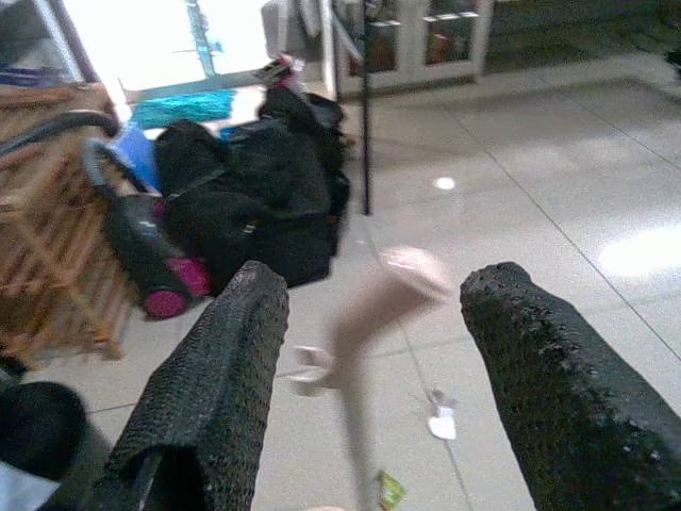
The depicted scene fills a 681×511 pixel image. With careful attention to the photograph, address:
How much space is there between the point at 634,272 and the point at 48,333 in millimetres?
1481

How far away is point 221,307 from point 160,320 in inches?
43.98

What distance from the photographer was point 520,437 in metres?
0.074

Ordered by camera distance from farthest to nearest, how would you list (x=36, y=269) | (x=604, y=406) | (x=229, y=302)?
(x=36, y=269), (x=229, y=302), (x=604, y=406)

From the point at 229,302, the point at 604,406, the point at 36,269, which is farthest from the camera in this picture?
the point at 36,269

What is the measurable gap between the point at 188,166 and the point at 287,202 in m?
0.241

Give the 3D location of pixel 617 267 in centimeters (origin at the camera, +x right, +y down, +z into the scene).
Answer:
(70.9, 4.4, 110.3)

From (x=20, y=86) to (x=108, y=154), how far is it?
479 millimetres

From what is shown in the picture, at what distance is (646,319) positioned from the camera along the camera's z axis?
3.227 ft

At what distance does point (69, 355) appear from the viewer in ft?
3.391

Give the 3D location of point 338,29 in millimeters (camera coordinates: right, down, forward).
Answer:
(-7, -657, 1281)

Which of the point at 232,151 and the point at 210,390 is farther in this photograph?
the point at 232,151

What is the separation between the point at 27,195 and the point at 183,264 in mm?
339

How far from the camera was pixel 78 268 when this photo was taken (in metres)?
0.879

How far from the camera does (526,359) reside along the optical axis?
0.074 meters

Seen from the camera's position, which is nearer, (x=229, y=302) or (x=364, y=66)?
(x=229, y=302)

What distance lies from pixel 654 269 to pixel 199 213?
111.8 cm

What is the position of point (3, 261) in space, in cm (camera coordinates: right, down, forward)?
(-73.8, 2.4, 94.0)

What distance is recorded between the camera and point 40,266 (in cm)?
88.4

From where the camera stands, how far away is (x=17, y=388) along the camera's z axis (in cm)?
70.7

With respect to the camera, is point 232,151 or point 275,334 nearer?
point 275,334

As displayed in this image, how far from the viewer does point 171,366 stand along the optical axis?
0.065m

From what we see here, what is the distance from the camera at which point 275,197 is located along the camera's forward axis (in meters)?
1.005
